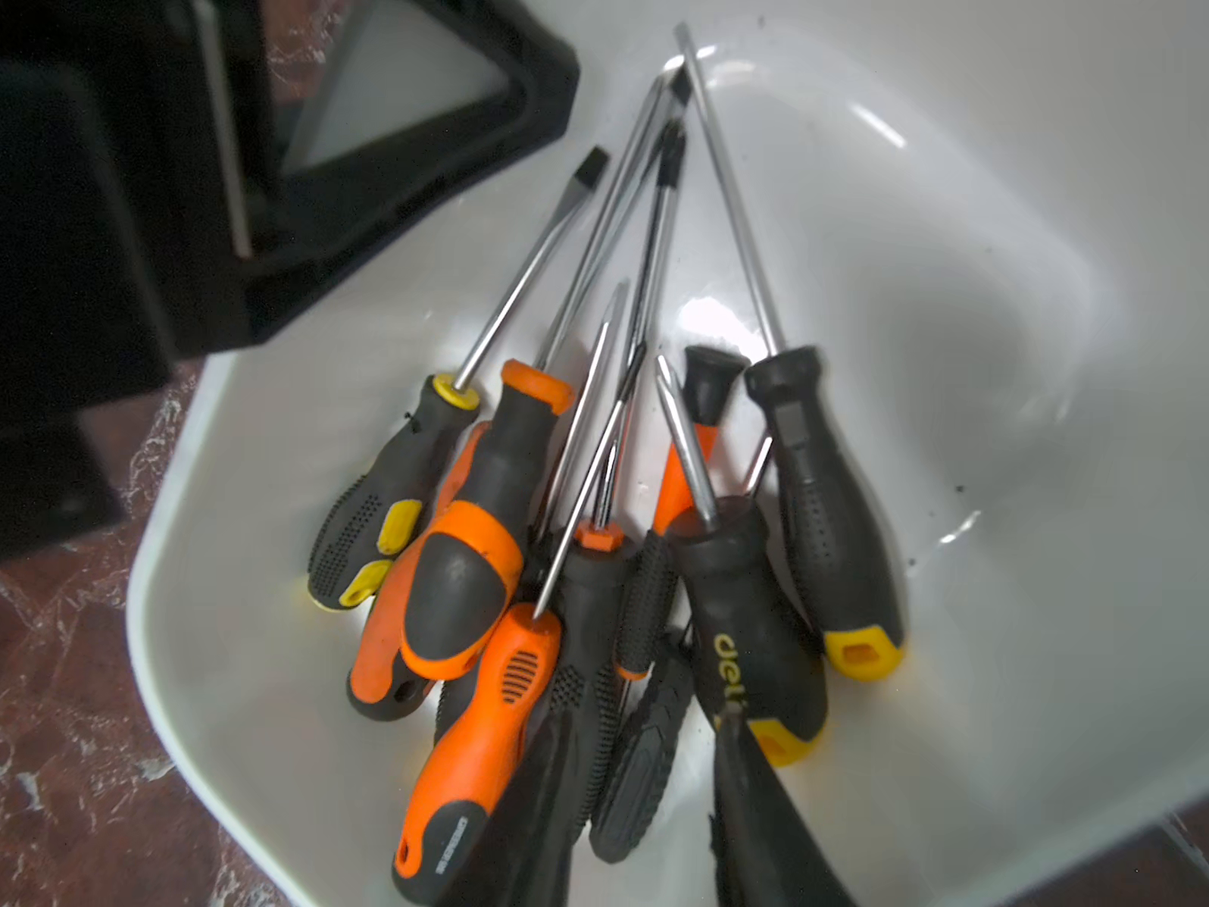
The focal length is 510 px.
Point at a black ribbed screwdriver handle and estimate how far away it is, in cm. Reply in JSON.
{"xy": [643, 771], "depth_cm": 15.2}
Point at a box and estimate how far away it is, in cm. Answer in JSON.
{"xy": [1026, 394], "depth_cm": 11.9}
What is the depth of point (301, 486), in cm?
14.9
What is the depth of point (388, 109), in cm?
8.9
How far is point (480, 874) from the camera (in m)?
0.061
